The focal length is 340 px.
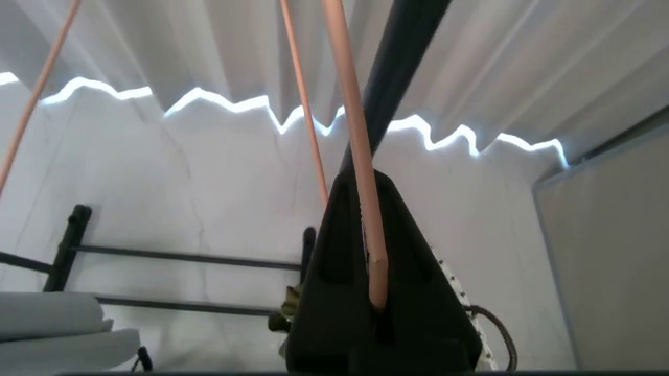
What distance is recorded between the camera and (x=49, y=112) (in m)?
1.159

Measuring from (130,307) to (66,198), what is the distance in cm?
41.7

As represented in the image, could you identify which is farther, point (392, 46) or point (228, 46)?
point (228, 46)

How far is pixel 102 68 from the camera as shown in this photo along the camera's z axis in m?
1.088

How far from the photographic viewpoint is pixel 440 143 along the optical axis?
1.314 metres

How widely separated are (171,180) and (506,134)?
1241mm

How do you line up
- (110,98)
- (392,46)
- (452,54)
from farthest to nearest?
(110,98)
(452,54)
(392,46)

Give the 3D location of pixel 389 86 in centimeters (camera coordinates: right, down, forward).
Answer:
(2.7, -4.9, 15.9)

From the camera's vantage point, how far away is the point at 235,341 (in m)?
0.978

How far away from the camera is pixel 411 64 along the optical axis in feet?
0.474

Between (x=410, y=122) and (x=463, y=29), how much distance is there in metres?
0.451

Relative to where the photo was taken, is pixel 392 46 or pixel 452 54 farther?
pixel 452 54

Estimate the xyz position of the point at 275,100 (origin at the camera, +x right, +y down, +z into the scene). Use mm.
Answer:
(-195, -305, 1161)

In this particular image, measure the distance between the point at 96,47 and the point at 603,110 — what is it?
1.607 metres

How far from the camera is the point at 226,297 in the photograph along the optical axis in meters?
1.017

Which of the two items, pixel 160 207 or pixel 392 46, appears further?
pixel 160 207

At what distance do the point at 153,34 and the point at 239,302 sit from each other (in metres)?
0.826

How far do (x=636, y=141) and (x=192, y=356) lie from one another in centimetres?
143.1

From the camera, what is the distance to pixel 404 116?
1.260 meters

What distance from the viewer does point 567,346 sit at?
3.605ft

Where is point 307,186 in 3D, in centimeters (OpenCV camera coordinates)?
(-8.4, -0.8, 117.9)

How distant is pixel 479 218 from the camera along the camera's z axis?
122.4 cm

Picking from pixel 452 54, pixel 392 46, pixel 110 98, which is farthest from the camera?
pixel 110 98
